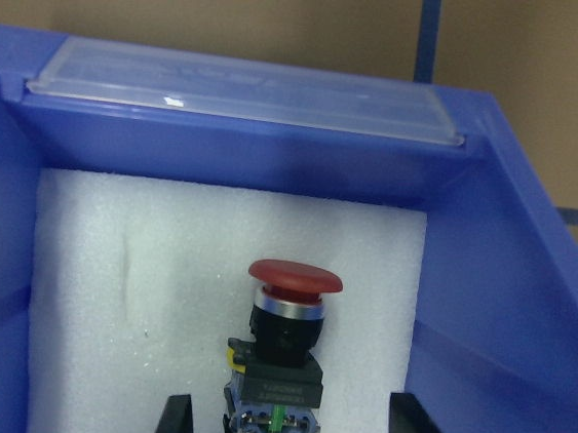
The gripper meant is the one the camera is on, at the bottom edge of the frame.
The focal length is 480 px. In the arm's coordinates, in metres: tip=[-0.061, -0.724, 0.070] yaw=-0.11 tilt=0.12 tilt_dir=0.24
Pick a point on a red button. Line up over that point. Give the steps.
Red button: at (280, 349)
Spot straight below the gripper: (275, 386)
Gap right in the image ≈ 0.003 m
Gap up in the image ≈ 0.013 m
Image right, in the arm's axes = (cos(yaw), sin(yaw)) = (cos(-0.11), sin(-0.11)) = (0.994, -0.110)
Image up, in the arm's axes = (-sin(yaw), cos(yaw)) = (0.110, 0.994)
Move = gap right × image right + gap up × image up = 0.003 × (0.994, -0.110) + 0.013 × (0.110, 0.994) = (0.004, 0.013) m
Goal = tip + move = (-0.061, -0.724) + (0.004, 0.013) = (-0.057, -0.711) m
Length of the move = √(0.004² + 0.013²) = 0.014 m
Lined up before the move (within 0.02 m)? 0.014 < 0.02, so yes
